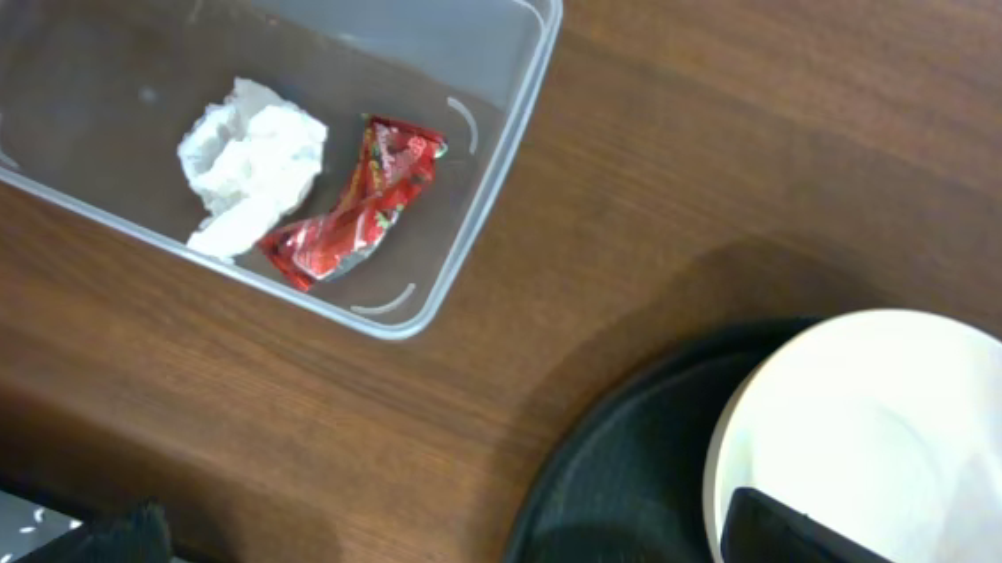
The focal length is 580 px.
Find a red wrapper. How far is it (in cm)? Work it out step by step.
Location: (317, 246)
Edge pixels: (287, 279), (420, 130)
Span in the image = √((420 − 287)² + (279 − 130)²) = 200 px
True span ≈ 10.9 cm
Distance from the camera = focal length × true span / span in the image = 580 × 10.9 / 200 = 31.6 cm
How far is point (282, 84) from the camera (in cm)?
35.0
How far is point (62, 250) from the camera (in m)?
0.326
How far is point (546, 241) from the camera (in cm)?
34.3
